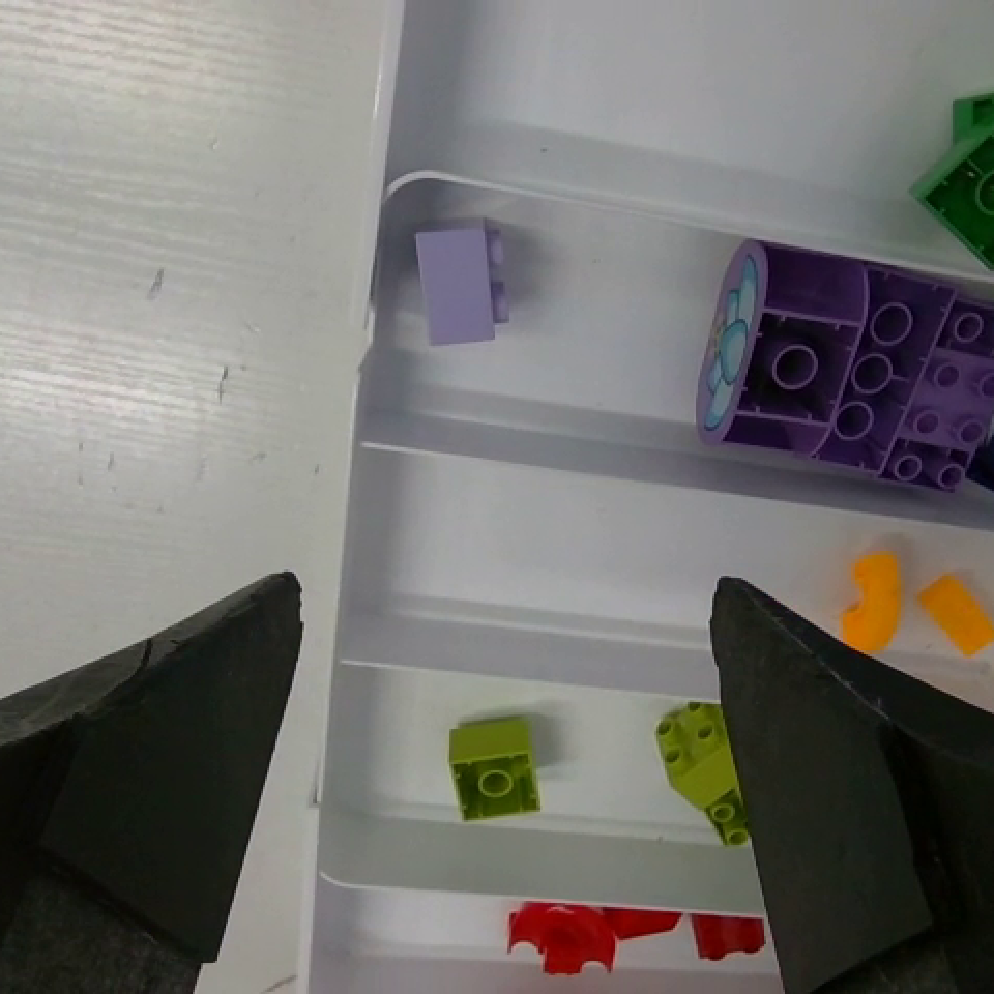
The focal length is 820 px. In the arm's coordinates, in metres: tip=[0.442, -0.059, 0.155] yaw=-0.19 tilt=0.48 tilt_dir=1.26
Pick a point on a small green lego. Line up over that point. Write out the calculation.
Small green lego: at (495, 777)
Where the gripper would land: (496, 392)
Offset right in the picture: about -0.003 m
Offset up in the picture: about -0.152 m
Picture right, in the arm's axes = (cos(yaw), sin(yaw)) = (cos(-0.19), sin(-0.19)) = (0.982, -0.189)
Picture up, in the arm's axes = (-sin(yaw), cos(yaw)) = (0.189, 0.982)
Move = offset right * picture right + offset up * picture up = -0.003 * (0.982, -0.189) + (-0.152) * (0.189, 0.982) = (-0.032, -0.149) m
Target = tip + move = (0.442, -0.059) + (-0.032, -0.149) = (0.410, -0.208) m
Length of the move = sqrt((-0.032)^2 + (-0.149)^2) = 0.152 m
Already lined up (within 0.02 m)? 0.152 >= 0.02, so no
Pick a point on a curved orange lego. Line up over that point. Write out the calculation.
Curved orange lego: at (872, 620)
Where the gripper would land: (496, 392)
Offset right in the picture: about 0.136 m
Offset up in the picture: about -0.085 m
Picture right, in the arm's axes = (cos(yaw), sin(yaw)) = (cos(-0.19), sin(-0.19)) = (0.982, -0.189)
Picture up, in the arm's axes = (-sin(yaw), cos(yaw)) = (0.189, 0.982)
Move = offset right * picture right + offset up * picture up = 0.136 * (0.982, -0.189) + (-0.085) * (0.189, 0.982) = (0.117, -0.109) m
Target = tip + move = (0.442, -0.059) + (0.117, -0.109) = (0.559, -0.168) m
Length of the move = sqrt(0.117^2 + (-0.109)^2) = 0.160 m
Already lined up (within 0.02 m)? 0.160 >= 0.02, so no
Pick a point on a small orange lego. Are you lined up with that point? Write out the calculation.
Small orange lego: at (945, 599)
Where the gripper would land: (496, 392)
Offset right in the picture: about 0.171 m
Offset up in the picture: about -0.084 m
Picture right, in the arm's axes = (cos(yaw), sin(yaw)) = (cos(-0.19), sin(-0.19)) = (0.982, -0.189)
Picture up, in the arm's axes = (-sin(yaw), cos(yaw)) = (0.189, 0.982)
Move = offset right * picture right + offset up * picture up = 0.171 * (0.982, -0.189) + (-0.084) * (0.189, 0.982) = (0.152, -0.115) m
Target = tip + move = (0.442, -0.059) + (0.152, -0.115) = (0.594, -0.174) m
Length of the move = sqrt(0.152^2 + (-0.115)^2) = 0.191 m
Lined up (within 0.02 m)? 0.191 >= 0.02, so no
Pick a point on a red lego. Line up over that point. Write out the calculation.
Red lego: at (572, 937)
Where the gripper would land: (496, 392)
Offset right in the picture: about 0.029 m
Offset up in the picture: about -0.251 m
Picture right, in the arm's axes = (cos(yaw), sin(yaw)) = (cos(-0.19), sin(-0.19)) = (0.982, -0.189)
Picture up, in the arm's axes = (-sin(yaw), cos(yaw)) = (0.189, 0.982)
Move = offset right * picture right + offset up * picture up = 0.029 * (0.982, -0.189) + (-0.251) * (0.189, 0.982) = (-0.019, -0.252) m
Target = tip + move = (0.442, -0.059) + (-0.019, -0.252) = (0.423, -0.311) m
Length of the move = sqrt((-0.019)^2 + (-0.252)^2) = 0.253 m
Already lined up (within 0.02 m)? 0.253 >= 0.02, so no
